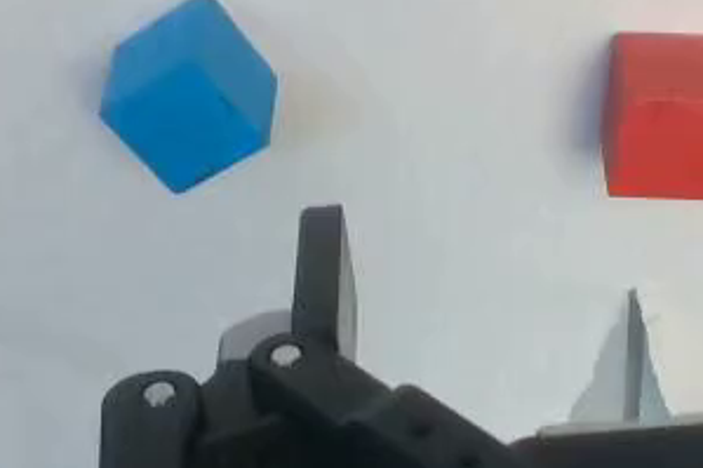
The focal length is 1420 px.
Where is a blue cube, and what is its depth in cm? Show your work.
Location: (189, 95)
Endpoints: (139, 34), (239, 160)
Size in pixels = sqrt((239 - 139)^2 + (160 - 34)^2) = 161 px
Real size ≈ 6.7 cm
Distance = focal length * real size / size in pixels = 1420 * 6.7 / 161 = 59.1 cm
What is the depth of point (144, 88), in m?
0.556
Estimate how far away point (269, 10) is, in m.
0.589
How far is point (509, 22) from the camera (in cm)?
59.2
